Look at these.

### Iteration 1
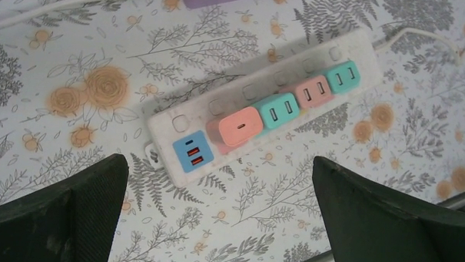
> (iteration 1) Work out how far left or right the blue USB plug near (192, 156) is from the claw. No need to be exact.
left: 26 mm

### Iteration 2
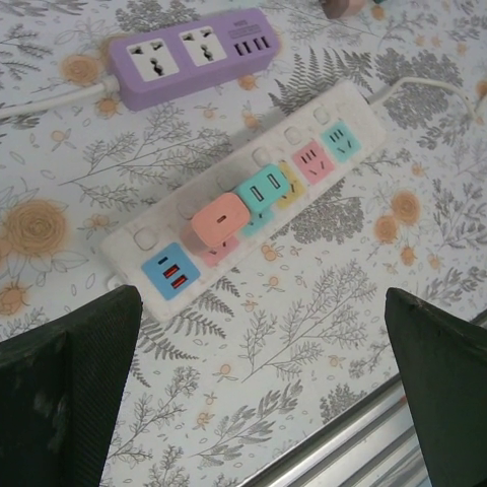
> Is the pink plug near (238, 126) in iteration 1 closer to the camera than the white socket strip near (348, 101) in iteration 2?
yes
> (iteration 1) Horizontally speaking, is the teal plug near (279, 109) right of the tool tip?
yes
